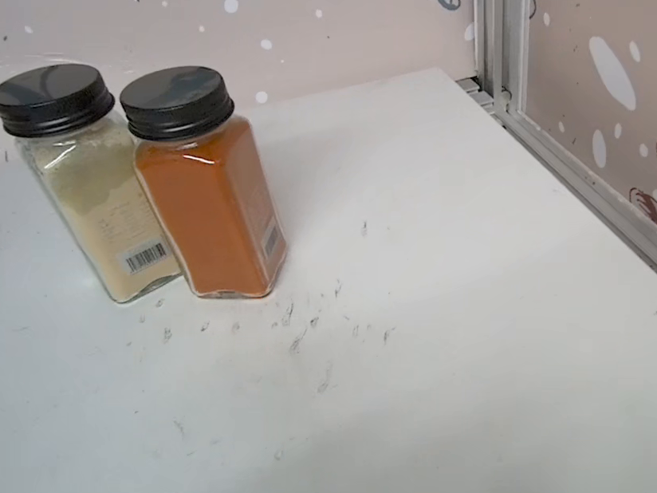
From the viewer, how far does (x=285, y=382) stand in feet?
0.903

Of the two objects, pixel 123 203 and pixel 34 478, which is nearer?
pixel 34 478

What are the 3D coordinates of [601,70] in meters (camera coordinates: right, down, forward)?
(0.220, -0.135, 0.397)

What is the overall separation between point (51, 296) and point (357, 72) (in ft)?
1.011

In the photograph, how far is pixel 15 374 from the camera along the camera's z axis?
1.027 feet

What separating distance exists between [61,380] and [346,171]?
0.201 m

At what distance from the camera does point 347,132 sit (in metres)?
0.445

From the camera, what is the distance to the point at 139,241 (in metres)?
0.324

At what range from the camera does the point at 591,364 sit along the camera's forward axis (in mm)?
243

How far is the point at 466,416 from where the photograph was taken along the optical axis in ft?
0.784

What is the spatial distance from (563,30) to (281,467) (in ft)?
1.276

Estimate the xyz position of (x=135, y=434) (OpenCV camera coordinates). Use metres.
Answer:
(-0.079, 0.077, 0.272)

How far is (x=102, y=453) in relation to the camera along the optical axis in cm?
26.8

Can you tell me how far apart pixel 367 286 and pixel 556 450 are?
0.136m

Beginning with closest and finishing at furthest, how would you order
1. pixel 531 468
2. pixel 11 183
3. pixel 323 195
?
pixel 531 468 < pixel 323 195 < pixel 11 183

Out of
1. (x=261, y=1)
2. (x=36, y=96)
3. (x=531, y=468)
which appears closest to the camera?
(x=531, y=468)

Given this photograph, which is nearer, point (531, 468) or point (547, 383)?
point (531, 468)

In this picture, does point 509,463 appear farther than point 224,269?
No

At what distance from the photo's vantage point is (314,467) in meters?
0.238

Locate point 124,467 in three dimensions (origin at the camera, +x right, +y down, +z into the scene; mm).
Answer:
(-80, 87, 260)

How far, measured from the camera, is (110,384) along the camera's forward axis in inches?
11.67

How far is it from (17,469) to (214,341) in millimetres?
87

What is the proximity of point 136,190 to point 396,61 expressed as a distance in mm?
309
